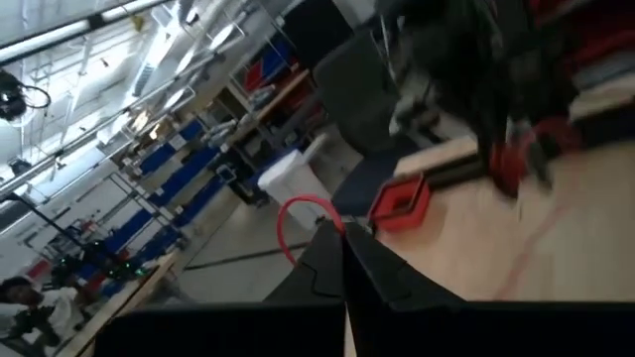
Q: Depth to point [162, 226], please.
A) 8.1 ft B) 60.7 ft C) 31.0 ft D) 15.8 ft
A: D
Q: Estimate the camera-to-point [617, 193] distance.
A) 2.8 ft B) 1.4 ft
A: B
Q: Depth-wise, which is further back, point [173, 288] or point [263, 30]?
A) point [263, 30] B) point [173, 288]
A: A
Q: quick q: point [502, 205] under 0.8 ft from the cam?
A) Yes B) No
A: B
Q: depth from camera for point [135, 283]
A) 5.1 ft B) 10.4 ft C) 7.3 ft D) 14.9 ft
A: C
